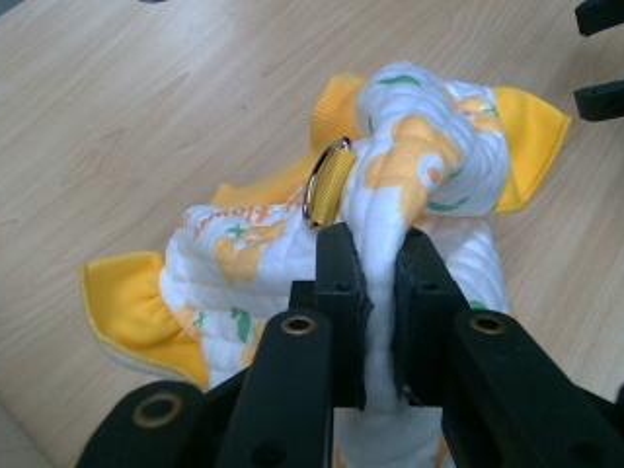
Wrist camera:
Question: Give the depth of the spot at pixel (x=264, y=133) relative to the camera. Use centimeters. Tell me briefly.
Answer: The spot at pixel (x=264, y=133) lies at roughly 32.5 centimeters from the camera.

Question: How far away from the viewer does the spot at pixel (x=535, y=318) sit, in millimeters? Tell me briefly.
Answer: From the lens, the spot at pixel (x=535, y=318) is about 260 millimeters away.

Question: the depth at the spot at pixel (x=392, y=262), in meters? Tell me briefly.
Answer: The camera sees the spot at pixel (x=392, y=262) at a depth of 0.094 meters.

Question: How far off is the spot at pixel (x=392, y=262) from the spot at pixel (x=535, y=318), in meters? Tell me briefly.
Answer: Straight-line distance, the spot at pixel (x=535, y=318) to the spot at pixel (x=392, y=262): 0.211 meters.

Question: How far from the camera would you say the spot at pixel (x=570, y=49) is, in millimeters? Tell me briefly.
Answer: From the viewpoint of this photo, the spot at pixel (x=570, y=49) is 349 millimeters away.

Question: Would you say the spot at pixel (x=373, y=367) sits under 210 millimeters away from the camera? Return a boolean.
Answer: true

